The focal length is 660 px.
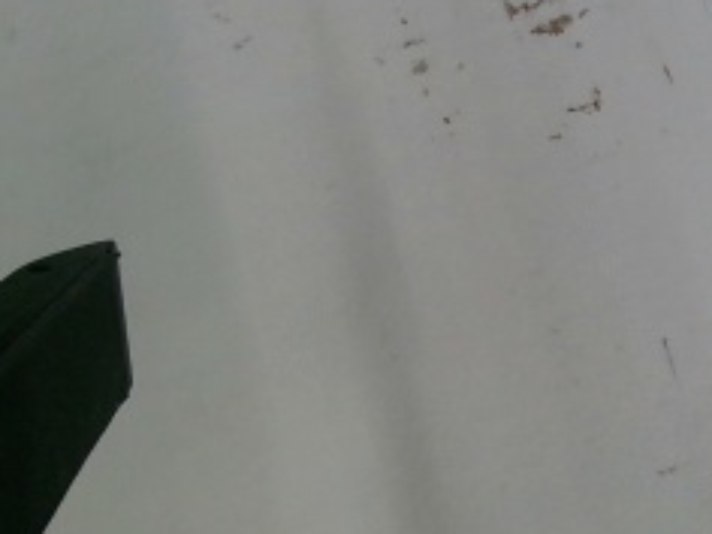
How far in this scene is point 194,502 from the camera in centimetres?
23.3

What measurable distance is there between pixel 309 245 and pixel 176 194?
5.2 centimetres

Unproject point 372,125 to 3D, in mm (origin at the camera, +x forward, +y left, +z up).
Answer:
(243, -6, 53)

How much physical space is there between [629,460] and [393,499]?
0.085 meters

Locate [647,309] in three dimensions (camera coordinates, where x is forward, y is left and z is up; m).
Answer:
(0.238, -0.106, -0.015)

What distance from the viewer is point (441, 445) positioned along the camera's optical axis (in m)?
0.234

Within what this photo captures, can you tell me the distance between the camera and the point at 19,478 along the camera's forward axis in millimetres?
72

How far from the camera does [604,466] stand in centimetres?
23.4

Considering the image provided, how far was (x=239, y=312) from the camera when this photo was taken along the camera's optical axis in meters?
0.238

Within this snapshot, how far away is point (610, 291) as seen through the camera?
23.9cm

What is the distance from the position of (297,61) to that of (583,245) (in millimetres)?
127

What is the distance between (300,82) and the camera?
24.4 cm

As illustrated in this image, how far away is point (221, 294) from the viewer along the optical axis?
0.782ft

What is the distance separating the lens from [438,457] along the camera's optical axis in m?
0.234

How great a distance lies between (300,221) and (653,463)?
6.01 inches

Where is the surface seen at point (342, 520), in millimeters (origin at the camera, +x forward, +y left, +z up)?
(232, 5, -88)

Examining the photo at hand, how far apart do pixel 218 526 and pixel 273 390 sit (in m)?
0.049

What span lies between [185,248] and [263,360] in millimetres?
49
